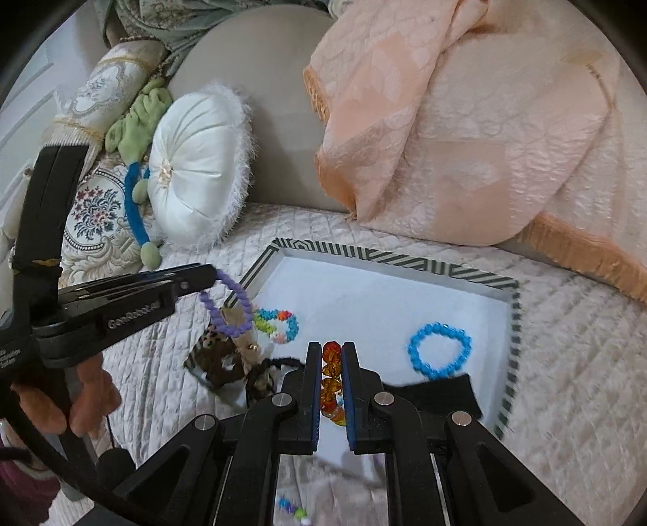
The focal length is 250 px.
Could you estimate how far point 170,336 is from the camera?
1.157ft

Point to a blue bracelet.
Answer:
[438,349]

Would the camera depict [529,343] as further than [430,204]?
No

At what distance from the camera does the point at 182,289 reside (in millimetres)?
153

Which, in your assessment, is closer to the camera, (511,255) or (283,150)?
(511,255)

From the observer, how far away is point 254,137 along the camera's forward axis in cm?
39.2

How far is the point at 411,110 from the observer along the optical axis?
8.88 inches

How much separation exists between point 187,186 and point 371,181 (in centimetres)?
34.0

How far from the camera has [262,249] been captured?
424 millimetres

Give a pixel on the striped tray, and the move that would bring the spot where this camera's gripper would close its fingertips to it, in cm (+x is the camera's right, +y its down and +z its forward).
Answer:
(512, 320), offset (18.7, -0.3, 7.0)

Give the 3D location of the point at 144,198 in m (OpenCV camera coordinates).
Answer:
(-0.504, -0.247, 0.533)

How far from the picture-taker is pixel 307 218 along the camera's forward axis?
0.470 metres

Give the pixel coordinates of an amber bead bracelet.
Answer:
(330, 380)

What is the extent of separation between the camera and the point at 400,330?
0.252m

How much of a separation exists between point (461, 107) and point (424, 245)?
0.644 ft

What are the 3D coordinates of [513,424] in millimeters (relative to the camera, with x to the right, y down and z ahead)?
(172, 126, 154)

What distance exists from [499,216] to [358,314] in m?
0.207

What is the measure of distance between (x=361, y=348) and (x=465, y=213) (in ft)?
0.676

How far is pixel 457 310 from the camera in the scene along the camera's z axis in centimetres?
24.5

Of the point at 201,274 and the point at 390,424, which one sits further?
the point at 201,274
